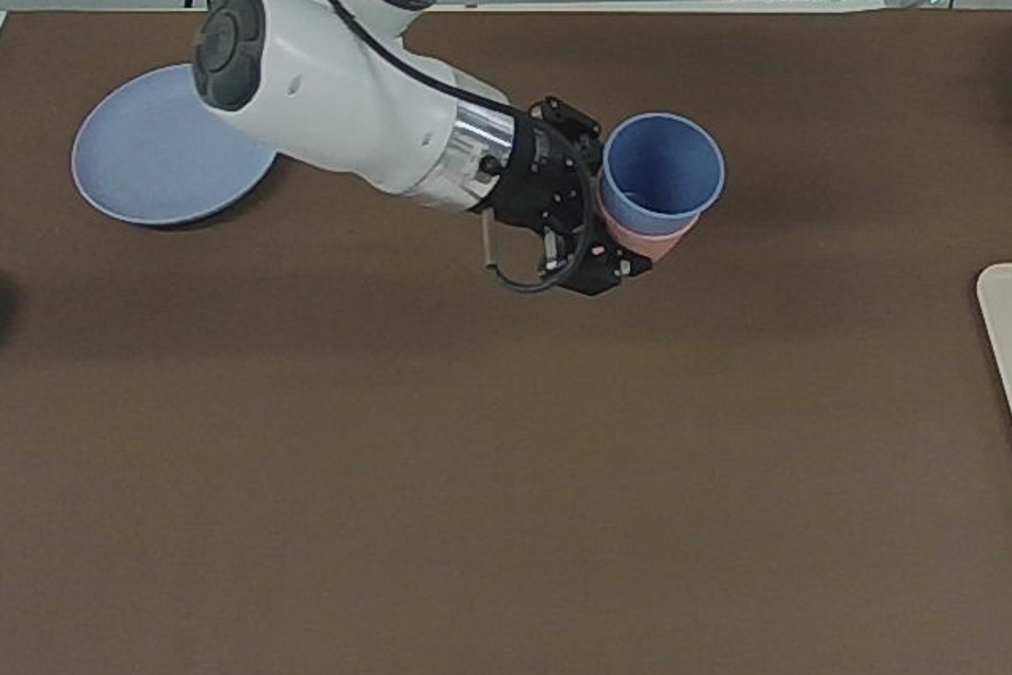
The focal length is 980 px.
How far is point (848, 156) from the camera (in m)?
1.11
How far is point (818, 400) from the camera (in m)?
0.94
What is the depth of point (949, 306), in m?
1.00
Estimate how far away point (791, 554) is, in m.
0.86
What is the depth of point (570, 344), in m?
0.97
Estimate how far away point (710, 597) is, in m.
0.83
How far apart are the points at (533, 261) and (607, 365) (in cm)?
14.3
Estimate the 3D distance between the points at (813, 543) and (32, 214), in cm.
86.9
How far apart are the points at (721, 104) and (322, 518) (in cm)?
62.6
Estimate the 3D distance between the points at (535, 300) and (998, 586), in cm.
49.6
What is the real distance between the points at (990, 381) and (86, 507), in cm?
84.5
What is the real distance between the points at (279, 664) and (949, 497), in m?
0.60
